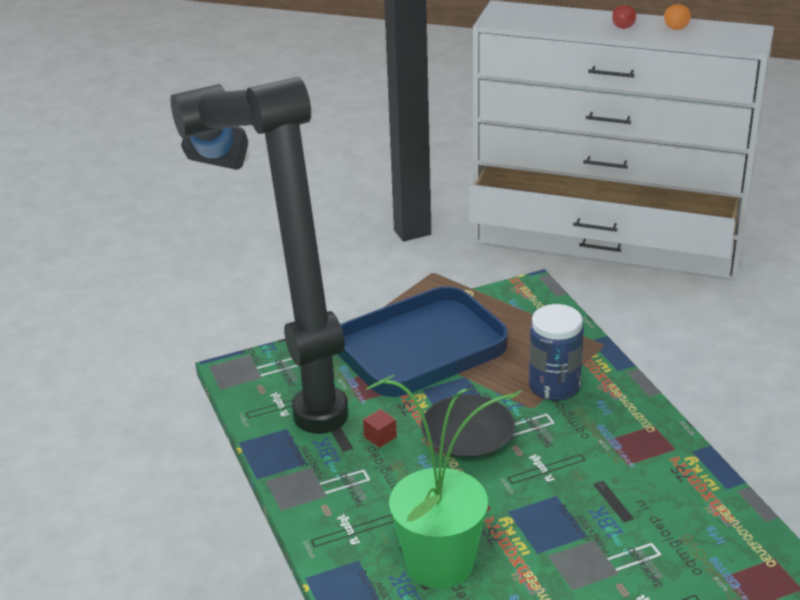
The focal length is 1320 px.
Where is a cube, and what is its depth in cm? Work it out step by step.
Pixel: (379, 428)
Edge pixels: (364, 437), (394, 419)
Size in the image = √((394 - 364)² + (437 - 419)²) = 35 px
True size ≈ 5.6 cm
Depth = focal length · true size / size in the image = 1320 · 5.6 / 35 = 211.2 cm
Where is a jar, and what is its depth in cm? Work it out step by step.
Pixel: (556, 352)
Edge pixels: (554, 400), (557, 304)
Size in the image = √((557 - 554)² + (400 - 304)²) = 96 px
True size ≈ 15.2 cm
Depth = focal length · true size / size in the image = 1320 · 15.2 / 96 = 209.0 cm
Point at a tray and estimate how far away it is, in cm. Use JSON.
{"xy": [422, 340], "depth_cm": 222.8}
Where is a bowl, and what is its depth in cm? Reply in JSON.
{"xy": [476, 432], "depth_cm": 202.8}
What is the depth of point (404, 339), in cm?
223.2
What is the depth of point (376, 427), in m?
1.996
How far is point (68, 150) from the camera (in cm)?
450.2
